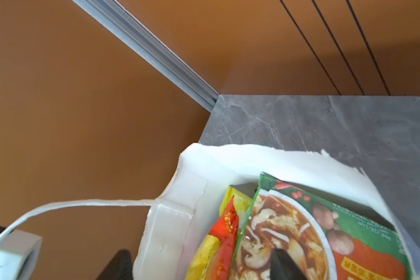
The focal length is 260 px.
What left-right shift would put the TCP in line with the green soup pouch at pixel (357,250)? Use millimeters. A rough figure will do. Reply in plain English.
Seen from the wrist camera, the green soup pouch at pixel (357,250) is offset from the fingertips by 116 mm to the right.

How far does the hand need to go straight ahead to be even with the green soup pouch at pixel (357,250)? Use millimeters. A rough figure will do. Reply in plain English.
In the gripper's forward direction, the gap from the tips to the green soup pouch at pixel (357,250) measures 62 mm.

